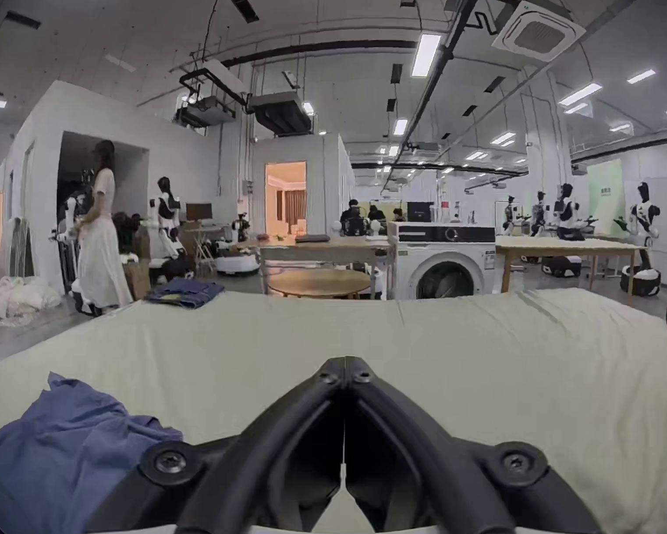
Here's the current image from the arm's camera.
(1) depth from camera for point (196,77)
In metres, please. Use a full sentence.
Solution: The z-distance from the camera to point (196,77) is 3.60 meters.
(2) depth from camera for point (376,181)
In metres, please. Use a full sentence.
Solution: The z-distance from the camera to point (376,181) is 7.87 meters.
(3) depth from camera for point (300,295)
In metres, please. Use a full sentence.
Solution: The z-distance from the camera to point (300,295) is 1.51 meters.
